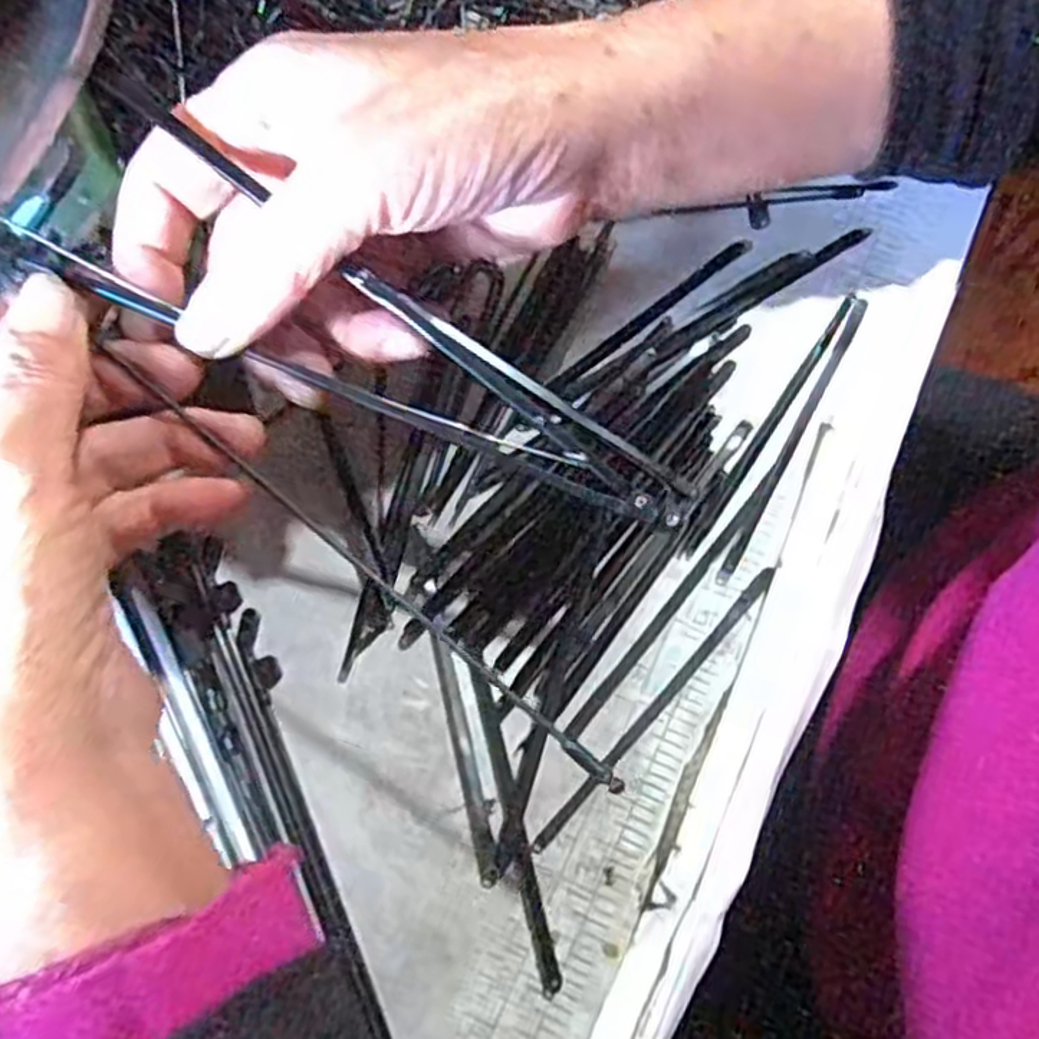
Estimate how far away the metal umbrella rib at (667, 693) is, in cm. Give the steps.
Opposite edges: (773, 574), (537, 854)
True size ≈ 10.2 cm
Size in pixels = √((773 − 537)² + (854 − 574)²) = 366 px
Focal length ≈ 920 px
Depth = focal length × true size ÷ size in pixels = 920 × 10.2 ÷ 366 = 25.6 cm
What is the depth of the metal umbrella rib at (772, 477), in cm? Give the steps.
Opposite edges: (856, 299), (719, 573)
True size ≈ 9.3 cm
Size in pixels = √((856 − 719)² + (573 − 299)²) = 306 px
Depth = focal length × true size ÷ size in pixels = 920 × 9.3 ÷ 306 = 28.0 cm
